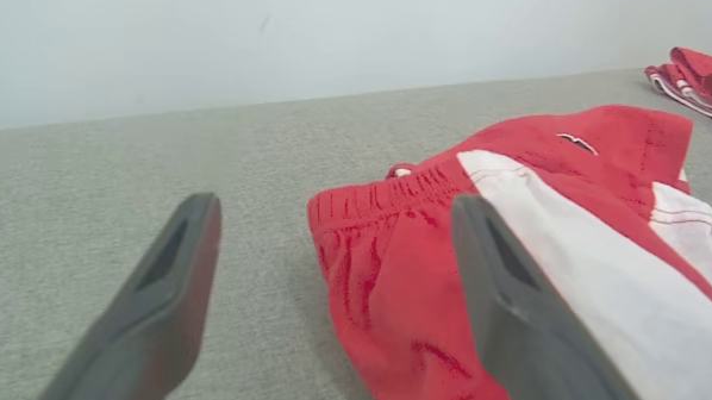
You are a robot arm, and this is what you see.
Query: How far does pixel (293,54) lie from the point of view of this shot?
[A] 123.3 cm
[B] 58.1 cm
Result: [B] 58.1 cm
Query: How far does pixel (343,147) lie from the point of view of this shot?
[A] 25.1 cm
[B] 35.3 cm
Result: [B] 35.3 cm
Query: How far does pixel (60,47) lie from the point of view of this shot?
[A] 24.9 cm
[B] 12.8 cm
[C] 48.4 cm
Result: [C] 48.4 cm
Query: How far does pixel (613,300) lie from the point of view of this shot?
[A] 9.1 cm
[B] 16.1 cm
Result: [B] 16.1 cm
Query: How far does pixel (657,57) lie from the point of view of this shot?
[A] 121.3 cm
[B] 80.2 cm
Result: [B] 80.2 cm
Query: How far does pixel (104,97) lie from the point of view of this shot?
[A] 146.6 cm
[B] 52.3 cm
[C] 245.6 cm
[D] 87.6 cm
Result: [B] 52.3 cm
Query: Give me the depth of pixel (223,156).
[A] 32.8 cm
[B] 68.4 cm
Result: [A] 32.8 cm
